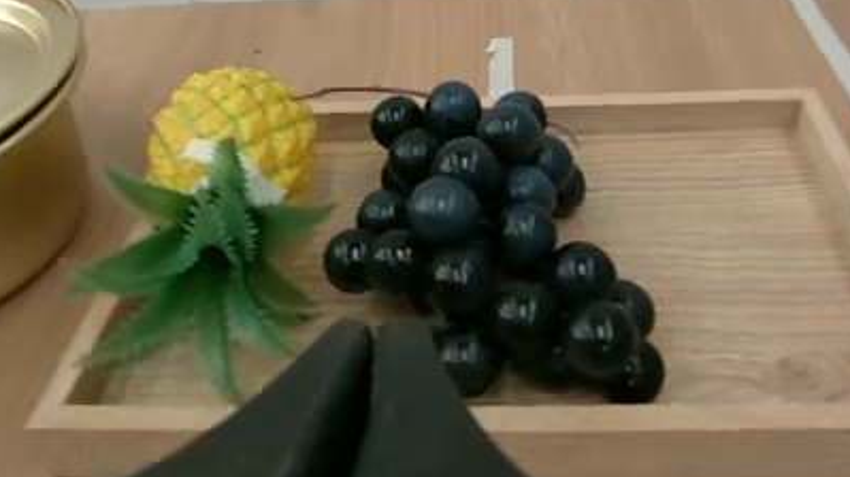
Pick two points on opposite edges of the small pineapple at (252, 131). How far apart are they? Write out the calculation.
Real span ≈ 5.7 cm
Endpoints: (151, 124), (317, 137)
Span in pixels = sqrt((317 - 151)^2 + (137 - 124)^2) = 167 px
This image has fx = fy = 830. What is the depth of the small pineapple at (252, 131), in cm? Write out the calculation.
Distance from the camera = focal length * real span / span in pixels = 830 * 5.7 / 167 = 28.3 cm
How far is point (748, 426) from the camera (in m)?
0.21
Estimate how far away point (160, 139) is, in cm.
28.1
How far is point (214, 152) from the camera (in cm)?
26.0
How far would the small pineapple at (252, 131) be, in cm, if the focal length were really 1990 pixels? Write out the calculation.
Distance from the camera = focal length * real span / span in pixels = 1990 * 5.7 / 167 = 67.9 cm
